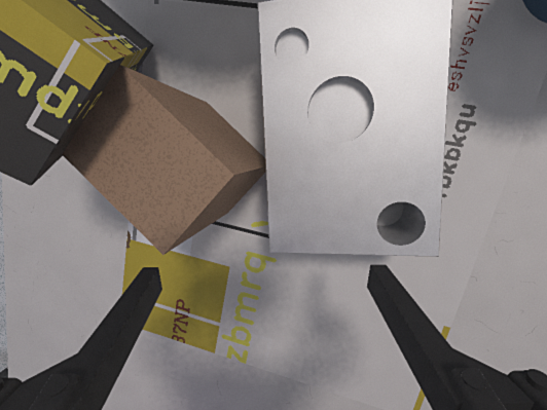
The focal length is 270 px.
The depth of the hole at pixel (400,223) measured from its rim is 0.04 m.
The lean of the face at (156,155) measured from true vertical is 90°.
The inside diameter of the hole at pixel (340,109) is 0.03 m.
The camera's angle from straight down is 15°.
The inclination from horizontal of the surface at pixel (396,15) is 0°.
